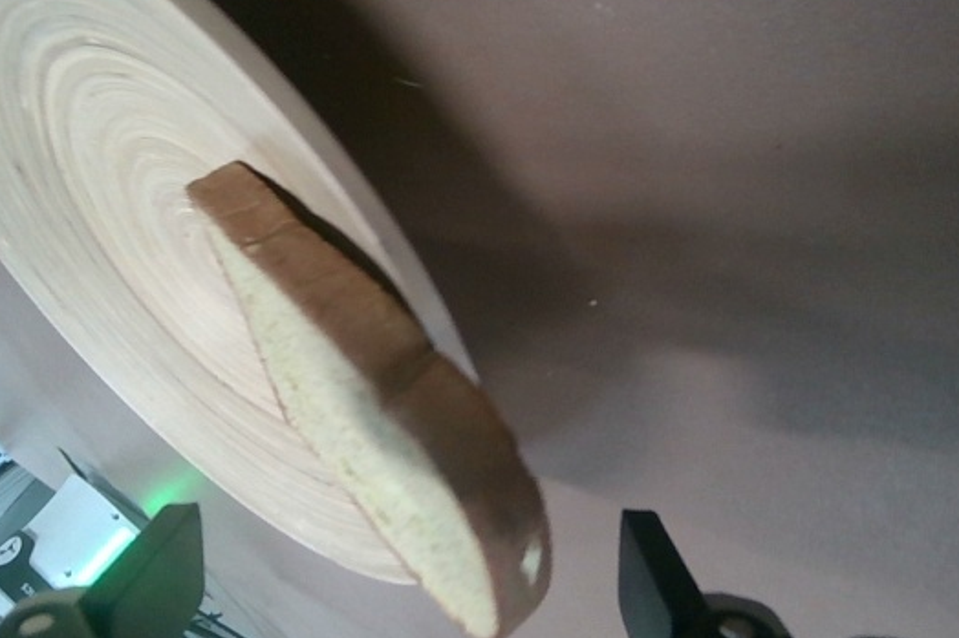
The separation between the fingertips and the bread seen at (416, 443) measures 24 millimetres.
